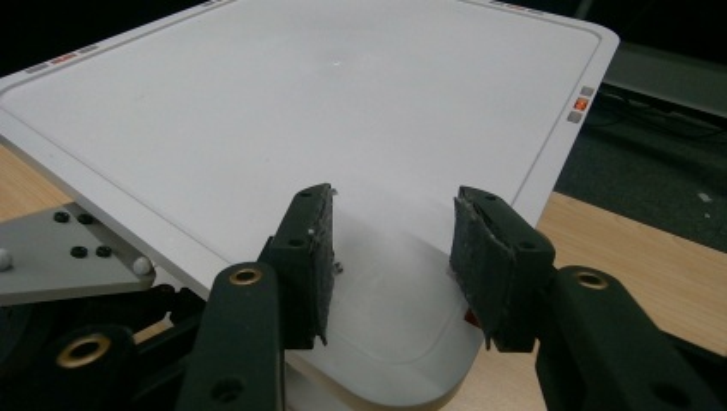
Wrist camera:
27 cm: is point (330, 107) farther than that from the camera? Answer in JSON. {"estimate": false}
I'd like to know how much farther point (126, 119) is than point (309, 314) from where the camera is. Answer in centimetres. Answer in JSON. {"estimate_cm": 8.9}
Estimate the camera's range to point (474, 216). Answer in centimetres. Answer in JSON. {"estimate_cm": 8.7}
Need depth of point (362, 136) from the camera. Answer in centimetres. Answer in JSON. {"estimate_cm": 15.8}
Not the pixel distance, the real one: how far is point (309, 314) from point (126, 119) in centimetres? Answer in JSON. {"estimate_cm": 14.3}
